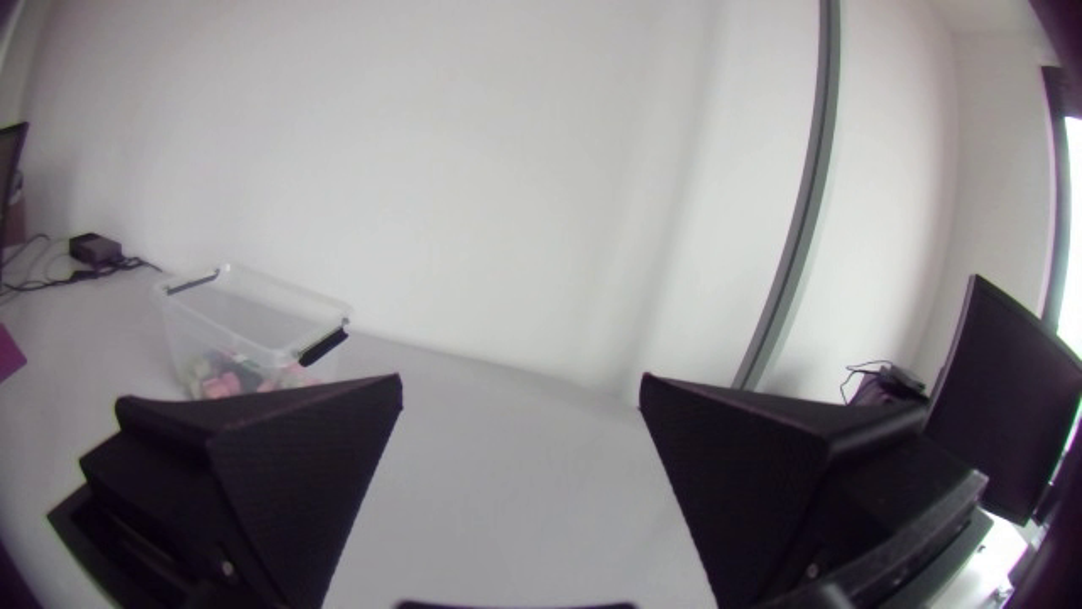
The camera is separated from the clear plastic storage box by 0.52 metres.
